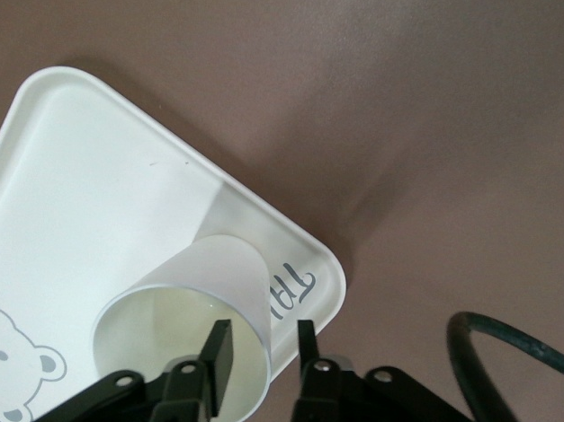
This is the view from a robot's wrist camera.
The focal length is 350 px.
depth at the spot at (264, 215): 208 millimetres
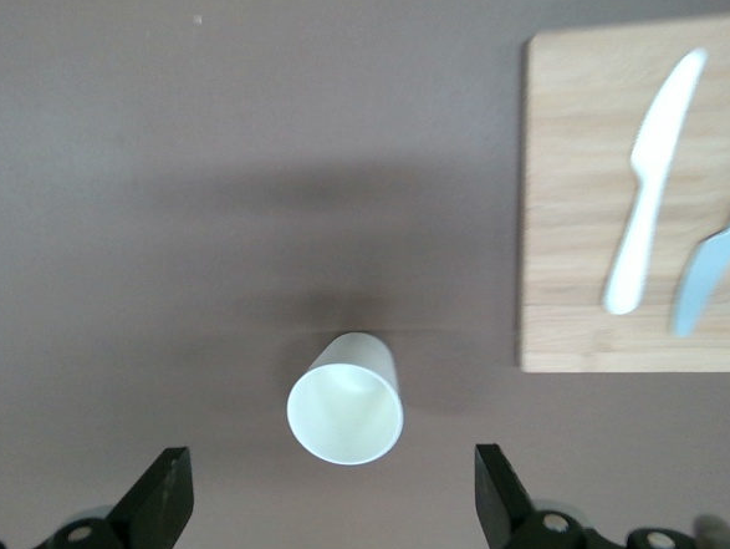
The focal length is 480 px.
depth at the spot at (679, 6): 307 millimetres
